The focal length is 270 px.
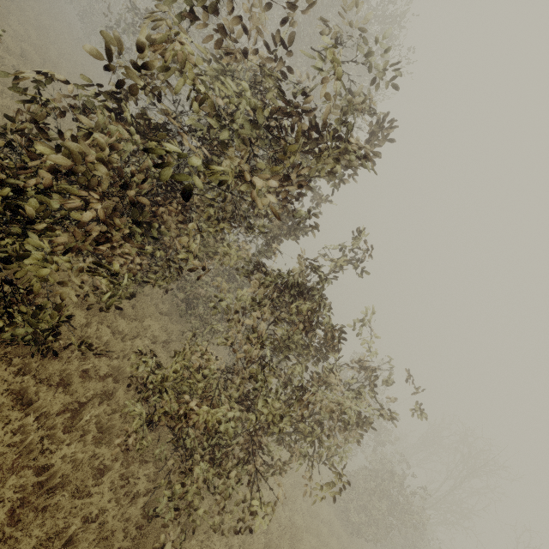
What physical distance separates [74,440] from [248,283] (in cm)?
704

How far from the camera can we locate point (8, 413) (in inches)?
159

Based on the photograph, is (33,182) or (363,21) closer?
(33,182)

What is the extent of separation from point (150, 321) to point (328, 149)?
742 centimetres

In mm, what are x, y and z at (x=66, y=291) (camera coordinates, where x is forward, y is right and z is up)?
(3367, -2552, -205)

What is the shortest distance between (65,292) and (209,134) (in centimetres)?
284

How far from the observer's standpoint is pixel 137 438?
437 cm

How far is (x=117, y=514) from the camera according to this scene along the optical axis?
4742 mm

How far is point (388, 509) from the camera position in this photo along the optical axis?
14.3 metres

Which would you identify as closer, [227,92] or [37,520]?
[227,92]

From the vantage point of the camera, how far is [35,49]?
13805 millimetres

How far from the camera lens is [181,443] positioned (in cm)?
470

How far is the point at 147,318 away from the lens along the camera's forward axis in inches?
356

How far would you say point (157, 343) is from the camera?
29.2 ft

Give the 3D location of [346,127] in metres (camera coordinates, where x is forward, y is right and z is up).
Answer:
(2.83, 0.74, 1.52)

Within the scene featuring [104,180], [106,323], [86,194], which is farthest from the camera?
[106,323]

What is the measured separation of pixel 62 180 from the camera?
305 cm

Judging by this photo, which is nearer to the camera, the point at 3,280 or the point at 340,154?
the point at 340,154

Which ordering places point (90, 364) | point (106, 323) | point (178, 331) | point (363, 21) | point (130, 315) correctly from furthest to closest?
point (178, 331), point (130, 315), point (106, 323), point (90, 364), point (363, 21)

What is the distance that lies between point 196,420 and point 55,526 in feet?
7.60

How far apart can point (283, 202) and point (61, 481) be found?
217 inches

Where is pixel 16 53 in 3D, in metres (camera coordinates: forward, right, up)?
(11.20, -10.52, 9.02)

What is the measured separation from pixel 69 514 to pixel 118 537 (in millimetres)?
828
